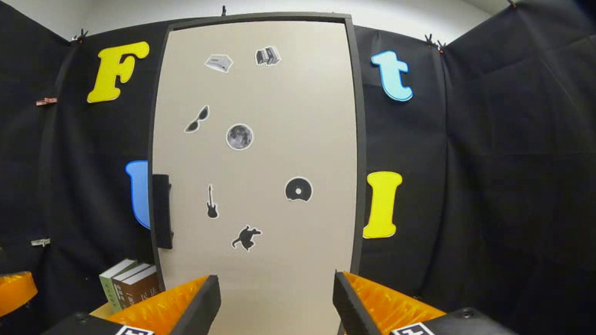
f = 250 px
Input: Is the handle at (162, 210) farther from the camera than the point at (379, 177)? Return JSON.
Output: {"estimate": false}
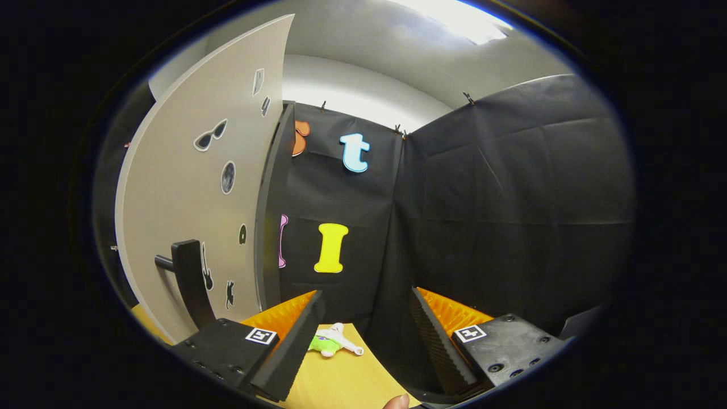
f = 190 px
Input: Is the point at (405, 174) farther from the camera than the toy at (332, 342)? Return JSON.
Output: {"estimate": true}
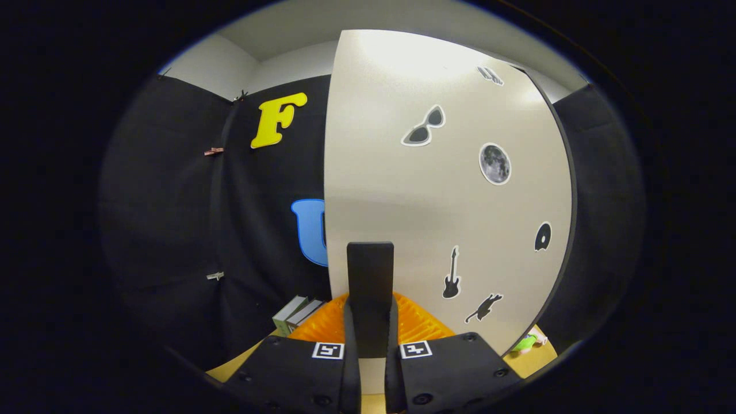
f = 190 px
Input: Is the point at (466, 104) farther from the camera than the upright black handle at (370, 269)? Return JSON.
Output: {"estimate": true}
